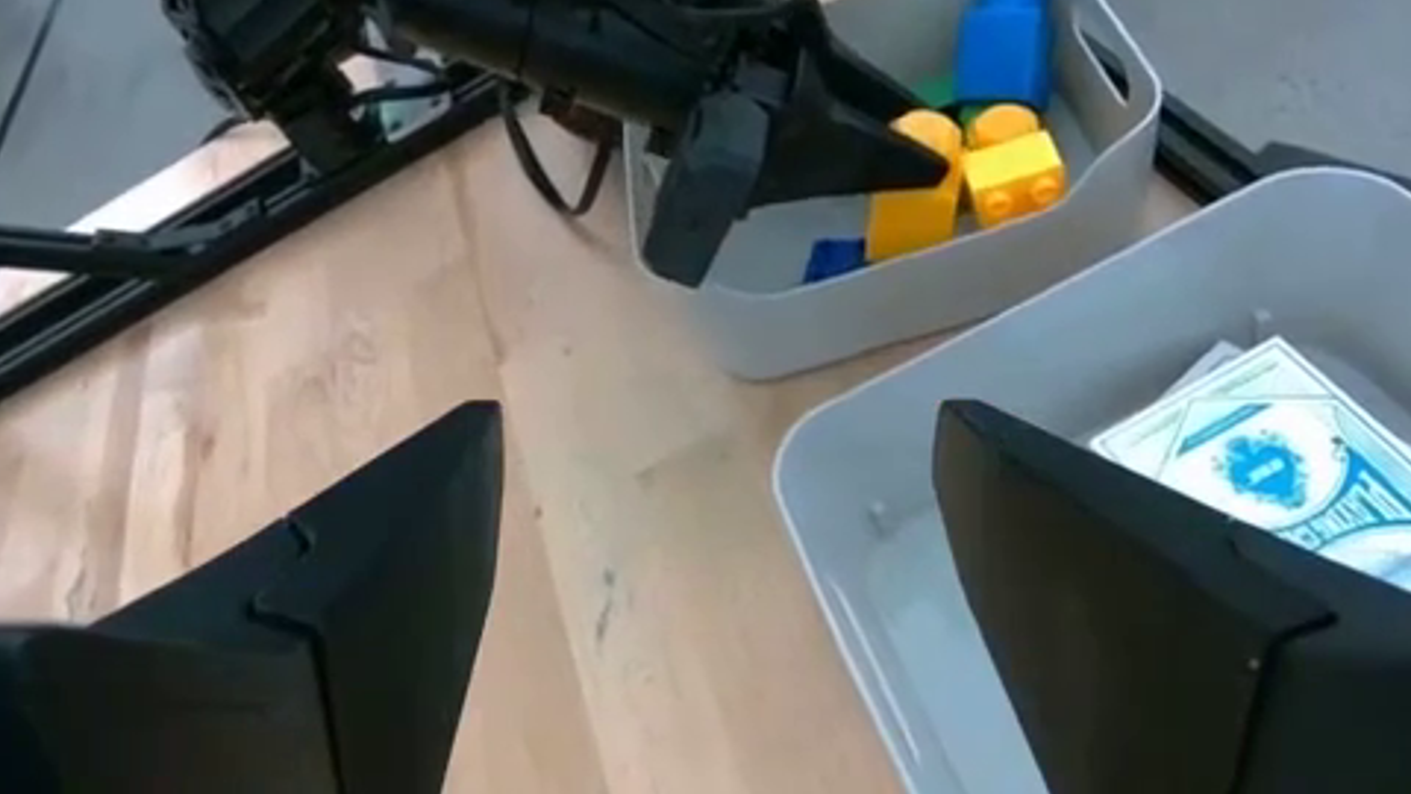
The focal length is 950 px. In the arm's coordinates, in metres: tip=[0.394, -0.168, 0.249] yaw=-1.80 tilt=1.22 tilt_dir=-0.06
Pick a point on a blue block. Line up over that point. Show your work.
Blue block: at (1006, 39)
Going straight down, the gripper lands: below the image
Error right in the image ≈ 0.090 m
Error up in the image ≈ 0.284 m
Image right, in the arm's axes = (cos(yaw), sin(yaw)) = (cos(-1.80), sin(-1.80)) = (-0.227, -0.974)
Image up, in the arm's axes = (-sin(yaw), cos(yaw)) = (0.974, -0.227)
Move = error right × image right + error up × image up = 0.090 × (-0.227, -0.974) + 0.284 × (0.974, -0.227) = (0.256, -0.152) m
Goal = tip + move = (0.394, -0.168) + (0.256, -0.152) = (0.650, -0.320) m
Distance to move = √(0.256² + (-0.152)²) = 0.298 m
Lined up already (within 0.02 m)? 0.298 ≥ 0.02, so no
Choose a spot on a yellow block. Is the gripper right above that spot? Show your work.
Yellow block: at (1012, 172)
Going straight down, the gripper lands: below the image
Error right in the image ≈ 0.070 m
Error up in the image ≈ 0.209 m
Image right, in the arm's axes = (cos(yaw), sin(yaw)) = (cos(-1.80), sin(-1.80)) = (-0.227, -0.974)
Image up, in the arm's axes = (-sin(yaw), cos(yaw)) = (0.974, -0.227)
Move = error right × image right + error up × image up = 0.070 × (-0.227, -0.974) + 0.209 × (0.974, -0.227) = (0.188, -0.116) m
Goal = tip + move = (0.394, -0.168) + (0.188, -0.116) = (0.582, -0.284) m
Distance to move = √(0.188² + (-0.116)²) = 0.221 m
Lined up (within 0.02 m)? 0.221 ≥ 0.02, so no
